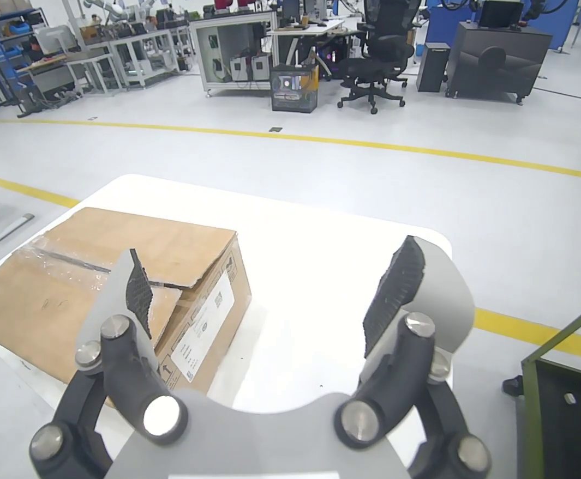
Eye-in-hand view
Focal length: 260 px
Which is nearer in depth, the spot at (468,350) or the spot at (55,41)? spot at (468,350)
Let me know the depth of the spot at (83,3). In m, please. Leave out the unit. 3.93
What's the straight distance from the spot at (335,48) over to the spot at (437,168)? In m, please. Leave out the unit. 2.73
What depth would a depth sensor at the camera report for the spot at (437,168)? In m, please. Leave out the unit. 1.97
